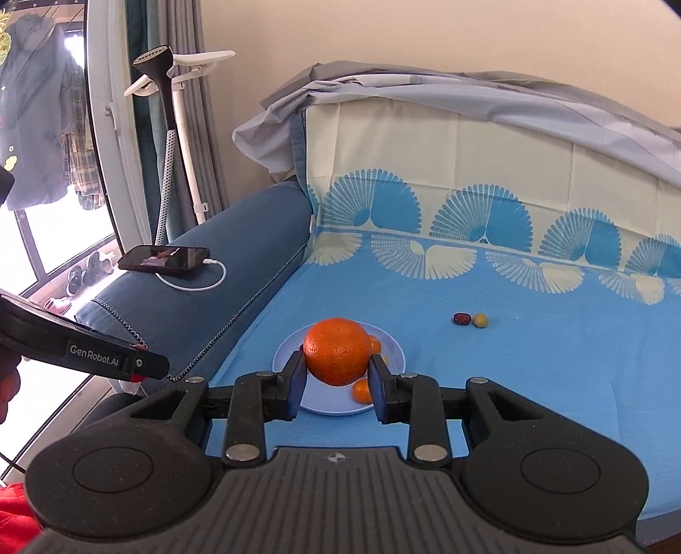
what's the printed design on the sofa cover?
It has rows of fan or shell shapes in blue and cream.
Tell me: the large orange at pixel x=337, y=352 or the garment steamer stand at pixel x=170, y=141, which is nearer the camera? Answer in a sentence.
Of the large orange at pixel x=337, y=352 and the garment steamer stand at pixel x=170, y=141, the camera is closer to the large orange.
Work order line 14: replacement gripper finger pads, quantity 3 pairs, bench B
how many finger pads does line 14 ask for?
3 pairs
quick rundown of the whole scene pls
A black gripper is holding an orange over a plate with more orange fruit on it, on a sofa covered with a blue and cream cloth. Two small fruit-like items lie on the cloth to the right, and a phone with a white cable rests on the sofa arm. Behind that are a garment steamer, curtains and a bright window with clothes hanging by it.
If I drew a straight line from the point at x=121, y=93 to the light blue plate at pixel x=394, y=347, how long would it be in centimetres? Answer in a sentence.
The 3D distance between the point at x=121, y=93 and the light blue plate at pixel x=394, y=347 comes to 121 centimetres.
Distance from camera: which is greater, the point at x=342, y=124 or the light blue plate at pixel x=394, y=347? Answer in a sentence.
Between the light blue plate at pixel x=394, y=347 and the point at x=342, y=124, the one that lies farther from the camera is the point at x=342, y=124.
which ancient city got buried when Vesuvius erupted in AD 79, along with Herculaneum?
Pompeii
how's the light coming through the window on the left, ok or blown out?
It's very bright, with parts of the window area washed out to white.
